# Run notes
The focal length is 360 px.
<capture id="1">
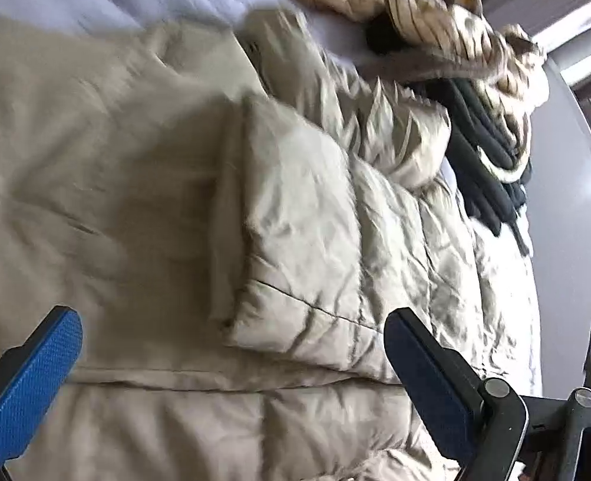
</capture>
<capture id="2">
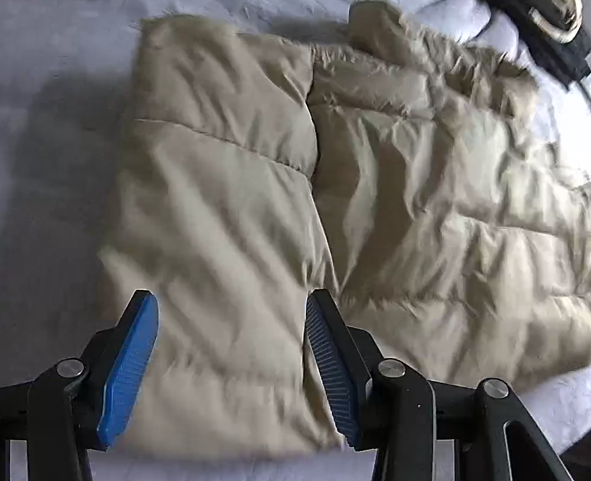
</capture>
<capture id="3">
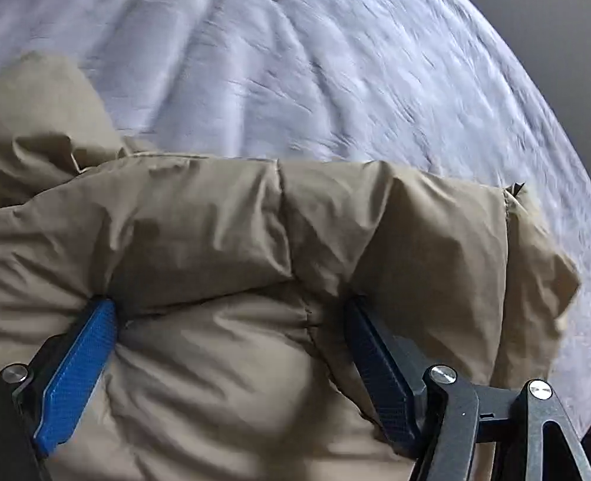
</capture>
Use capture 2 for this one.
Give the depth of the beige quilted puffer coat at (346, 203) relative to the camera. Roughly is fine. Somewhere near 0.24m.
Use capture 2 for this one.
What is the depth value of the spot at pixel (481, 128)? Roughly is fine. Close to 0.26m.
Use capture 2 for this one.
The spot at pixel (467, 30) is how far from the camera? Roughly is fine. The camera is 0.43m from the spot at pixel (467, 30).
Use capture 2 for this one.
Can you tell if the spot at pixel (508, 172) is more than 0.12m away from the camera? Yep
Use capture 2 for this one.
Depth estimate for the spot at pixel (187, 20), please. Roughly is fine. Its depth is about 0.19m.
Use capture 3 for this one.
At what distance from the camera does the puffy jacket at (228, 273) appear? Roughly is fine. Roughly 0.11m from the viewpoint.
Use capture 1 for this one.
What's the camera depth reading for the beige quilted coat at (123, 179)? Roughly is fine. Estimated at 0.15m.
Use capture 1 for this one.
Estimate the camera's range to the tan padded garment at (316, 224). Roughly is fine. Approximately 0.18m.
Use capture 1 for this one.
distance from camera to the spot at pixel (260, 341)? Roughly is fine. About 0.15m from the camera.
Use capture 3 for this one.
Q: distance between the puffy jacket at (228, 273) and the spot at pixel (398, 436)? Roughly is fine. Looks like 0.07m.
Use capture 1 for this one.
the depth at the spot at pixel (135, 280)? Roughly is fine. It's 0.15m away.
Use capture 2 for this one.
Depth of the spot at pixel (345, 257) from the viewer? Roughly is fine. The spot at pixel (345, 257) sits about 0.23m away.
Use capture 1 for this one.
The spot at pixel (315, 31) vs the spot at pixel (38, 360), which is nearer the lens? The spot at pixel (38, 360) is in front.
